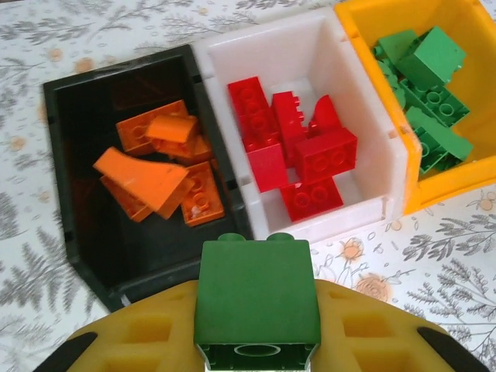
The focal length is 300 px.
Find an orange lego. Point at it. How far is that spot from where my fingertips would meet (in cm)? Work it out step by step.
Where the fingertips would meet: at (256, 296), depth ≈ 9.4 cm
Orange lego: at (202, 207), depth ≈ 25.3 cm
Ahead = object depth - fingertip depth = 25.3 - 9.4 = 15.9 cm
Right of the fingertips ≈ -4.2 cm
Down from the fingertips ≈ -1.7 cm
Total distance = √(ahead² + right² + down²) = √(15.9² + (-4.2)² + (-1.7)²) = 16.5 cm
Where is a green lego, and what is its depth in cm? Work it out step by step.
Position in the image: (257, 318)
Opposite edges: (197, 301), (317, 301)
Span in the image = 317 - 197 = 120 px
True span ≈ 3.3 cm
Depth = focal length · true span / span in the image = 300 · 3.3 / 120 = 8.2 cm
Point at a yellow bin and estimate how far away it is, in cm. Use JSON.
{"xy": [367, 19], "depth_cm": 26.3}
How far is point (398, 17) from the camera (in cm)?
27.4
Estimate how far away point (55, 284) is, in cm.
26.1
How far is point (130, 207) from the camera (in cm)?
25.3
